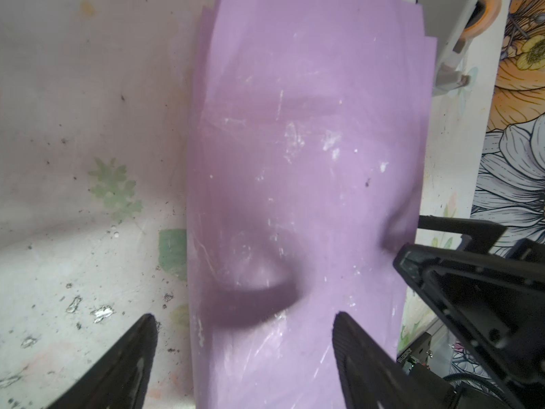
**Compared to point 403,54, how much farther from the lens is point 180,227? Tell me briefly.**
Looks like 3.9 cm.

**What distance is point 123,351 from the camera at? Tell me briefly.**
6.9 cm, roughly.

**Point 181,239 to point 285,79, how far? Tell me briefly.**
Looks like 11.4 cm.

